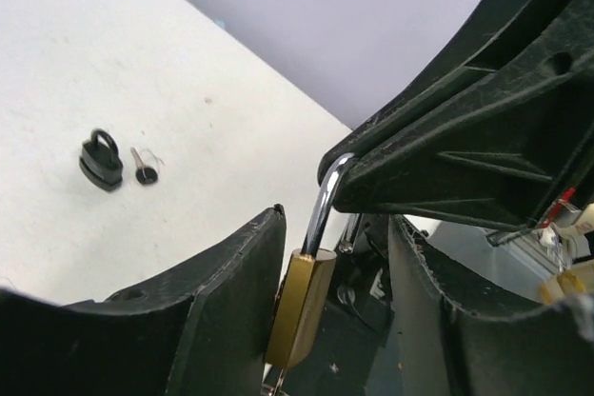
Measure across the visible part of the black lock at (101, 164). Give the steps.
Real span ≈ 8.0 cm
Opposite edges: (91, 132), (109, 191)
Span in pixels = √((109 - 91)² + (191 - 132)²) = 62 px
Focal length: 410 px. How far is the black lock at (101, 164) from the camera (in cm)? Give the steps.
Depth = focal length × real span / span in pixels = 410 × 8.0 / 62 = 52.9 cm
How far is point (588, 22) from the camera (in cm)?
12.2
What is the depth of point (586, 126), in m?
0.13
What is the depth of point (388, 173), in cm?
13.0
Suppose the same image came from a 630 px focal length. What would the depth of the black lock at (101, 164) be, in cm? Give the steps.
Depth = focal length × real span / span in pixels = 630 × 8.0 / 62 = 81.3 cm
